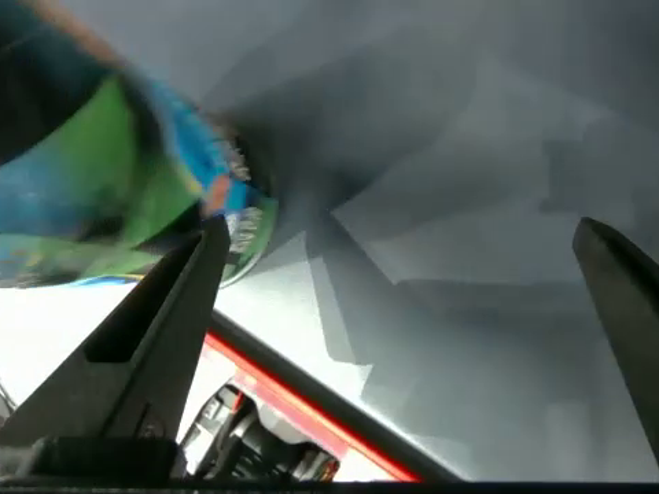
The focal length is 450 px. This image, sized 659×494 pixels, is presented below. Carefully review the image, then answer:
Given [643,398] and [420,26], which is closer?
[643,398]

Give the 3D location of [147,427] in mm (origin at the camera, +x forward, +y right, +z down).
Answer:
(81, -31, 31)

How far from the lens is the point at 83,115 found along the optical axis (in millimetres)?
87

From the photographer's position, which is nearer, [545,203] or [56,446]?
[56,446]

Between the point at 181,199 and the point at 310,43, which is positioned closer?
the point at 181,199

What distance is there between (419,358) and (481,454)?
0.036 meters

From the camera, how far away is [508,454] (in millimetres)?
142

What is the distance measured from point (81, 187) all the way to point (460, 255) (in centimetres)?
11.3

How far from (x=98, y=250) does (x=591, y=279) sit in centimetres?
11.7

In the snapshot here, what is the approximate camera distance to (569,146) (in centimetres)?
15.0

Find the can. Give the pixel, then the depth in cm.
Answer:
(78, 179), 8.9 cm

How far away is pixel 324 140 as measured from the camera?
0.172 m

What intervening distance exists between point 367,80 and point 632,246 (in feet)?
0.361

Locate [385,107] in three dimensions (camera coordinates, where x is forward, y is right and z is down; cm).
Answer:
(16.8, 2.1, -5.2)

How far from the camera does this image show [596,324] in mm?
141

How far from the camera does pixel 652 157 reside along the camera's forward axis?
0.469 feet

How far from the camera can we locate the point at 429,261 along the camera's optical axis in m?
0.157

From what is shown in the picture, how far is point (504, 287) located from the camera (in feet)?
0.490
